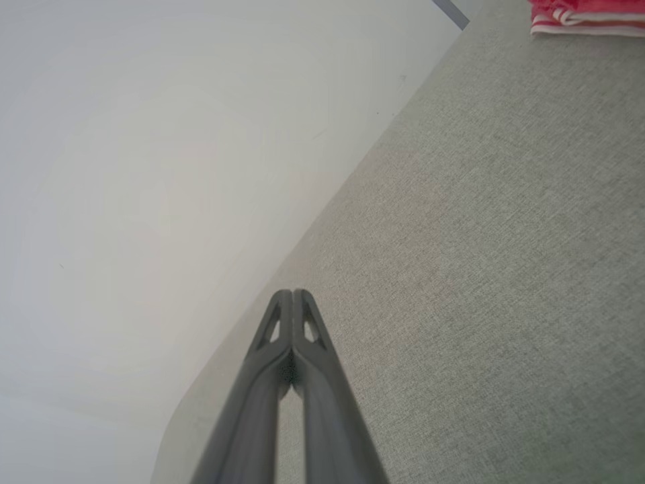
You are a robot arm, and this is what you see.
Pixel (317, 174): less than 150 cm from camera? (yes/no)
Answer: Yes
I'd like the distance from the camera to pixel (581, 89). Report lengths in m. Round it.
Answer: ~0.19 m
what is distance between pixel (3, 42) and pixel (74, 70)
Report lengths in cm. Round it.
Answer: ~8 cm
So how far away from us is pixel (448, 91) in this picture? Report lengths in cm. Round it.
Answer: ~31 cm
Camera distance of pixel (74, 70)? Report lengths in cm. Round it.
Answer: ~41 cm
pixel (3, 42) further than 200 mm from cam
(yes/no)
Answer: Yes
